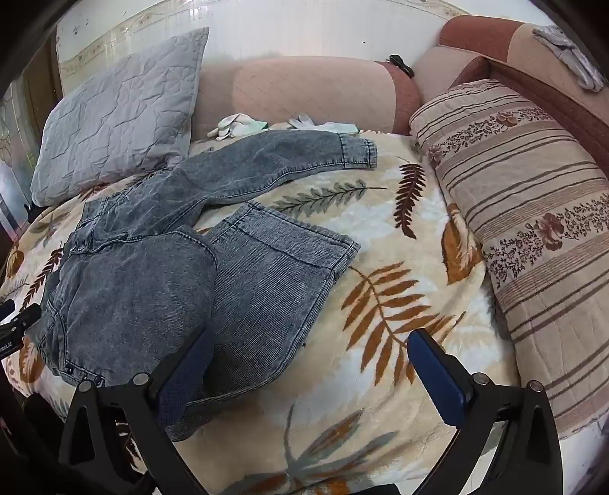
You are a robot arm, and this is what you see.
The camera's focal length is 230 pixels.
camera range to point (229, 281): 9.7 in
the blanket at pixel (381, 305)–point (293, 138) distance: 12.2 in
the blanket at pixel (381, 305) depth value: 9.4 in
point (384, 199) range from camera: 14.0 in
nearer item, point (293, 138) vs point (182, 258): point (182, 258)
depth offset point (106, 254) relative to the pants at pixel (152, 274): 1.4 in
